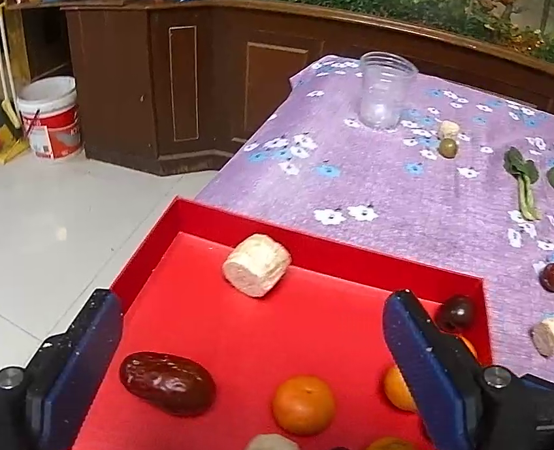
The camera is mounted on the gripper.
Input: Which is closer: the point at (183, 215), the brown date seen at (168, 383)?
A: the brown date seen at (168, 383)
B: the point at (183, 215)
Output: A
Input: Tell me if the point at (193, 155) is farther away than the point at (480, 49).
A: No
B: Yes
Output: B
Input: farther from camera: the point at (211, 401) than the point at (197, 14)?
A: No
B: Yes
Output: A
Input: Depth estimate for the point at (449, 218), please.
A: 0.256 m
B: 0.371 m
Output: B
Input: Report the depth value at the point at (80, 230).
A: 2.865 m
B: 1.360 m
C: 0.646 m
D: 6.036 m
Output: B
